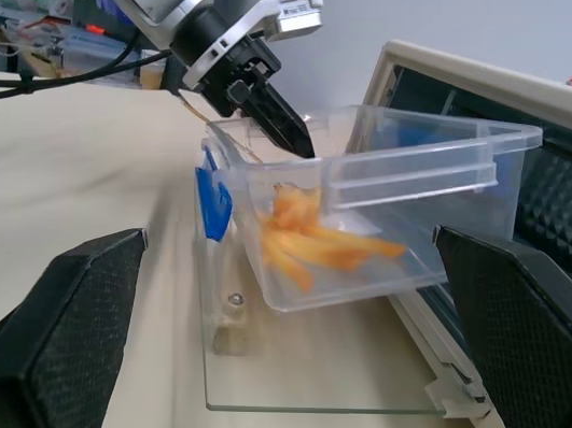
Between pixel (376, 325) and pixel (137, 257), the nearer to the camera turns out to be pixel (137, 257).
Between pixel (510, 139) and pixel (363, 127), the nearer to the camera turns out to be pixel (510, 139).
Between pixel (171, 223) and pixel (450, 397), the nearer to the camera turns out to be pixel (450, 397).
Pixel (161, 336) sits 249 mm from the camera.
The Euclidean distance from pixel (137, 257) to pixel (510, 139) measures 177 mm.
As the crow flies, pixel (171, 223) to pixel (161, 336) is 131 mm.
